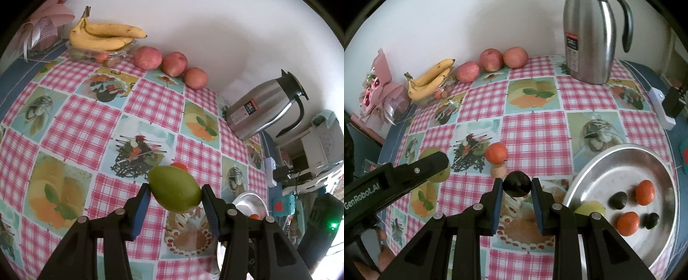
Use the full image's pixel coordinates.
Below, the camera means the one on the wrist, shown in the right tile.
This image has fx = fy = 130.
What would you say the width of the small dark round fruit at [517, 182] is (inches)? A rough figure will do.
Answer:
about 1 inch
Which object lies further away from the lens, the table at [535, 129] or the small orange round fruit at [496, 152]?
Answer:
the table
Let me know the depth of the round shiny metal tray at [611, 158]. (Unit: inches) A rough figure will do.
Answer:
about 6 inches
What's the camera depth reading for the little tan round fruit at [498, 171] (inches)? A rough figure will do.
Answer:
about 8 inches
